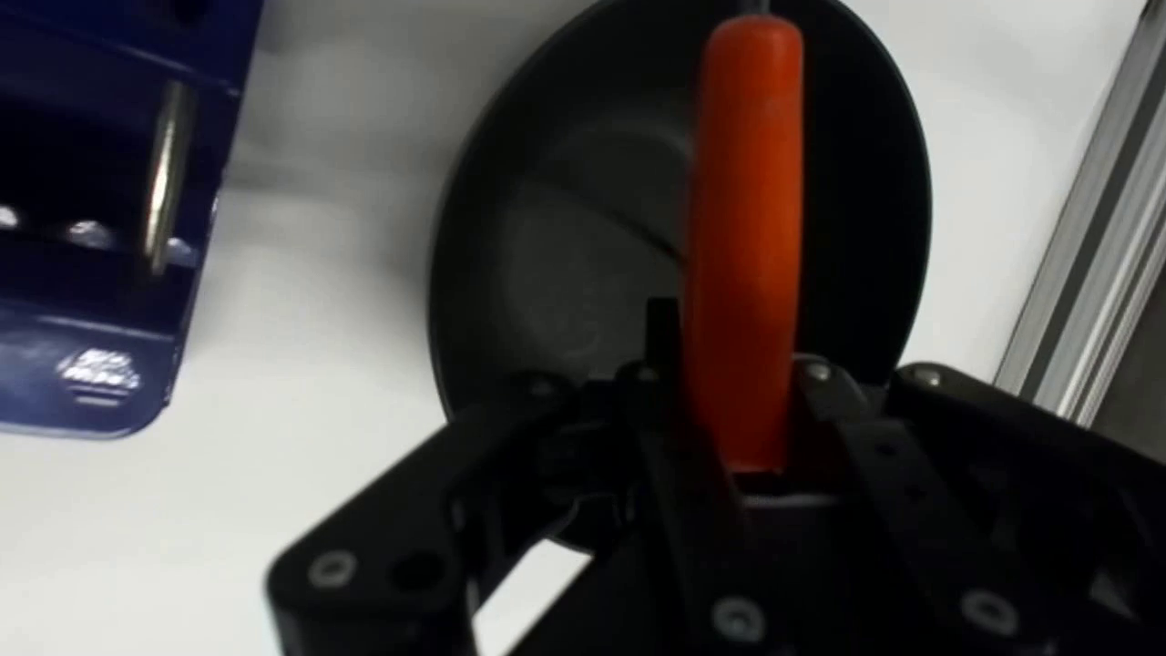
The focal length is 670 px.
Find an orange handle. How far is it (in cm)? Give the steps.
Location: (747, 176)
Endpoints: (689, 239), (800, 246)
Size in pixels = sqrt((800 - 689)^2 + (246 - 239)^2) = 111 px
Actual size ≈ 2.1 cm
Distance = focal length * actual size / size in pixels = 670 * 2.1 / 111 = 12.7 cm
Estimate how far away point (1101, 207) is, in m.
0.325
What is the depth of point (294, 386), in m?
0.237
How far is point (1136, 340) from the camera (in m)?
0.326
